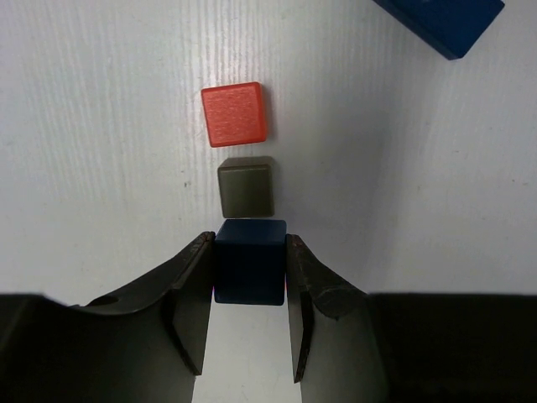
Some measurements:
Operator: Say the depth of the dark brown cube at (246, 187). (in millimeters) Reply in plain English.
Robot: Depth: 177mm.
Operator: Can the hand, opened 20mm, get around the red cube at (234, 113)?
Robot: No
Operator: How much is the distance from the red cube at (234, 113) to the dark blue cube at (249, 267) (millimeters)? Reply in plain English.
Robot: I'd say 79mm.
Operator: Say the depth of the dark blue cube at (249, 267). (in millimeters) Reply in plain English.
Robot: I'd estimate 134mm.
Operator: Give me the range from the camera to the red cube at (234, 113). (in millimeters) Reply in plain English.
Robot: The camera is 166mm from the red cube at (234, 113).
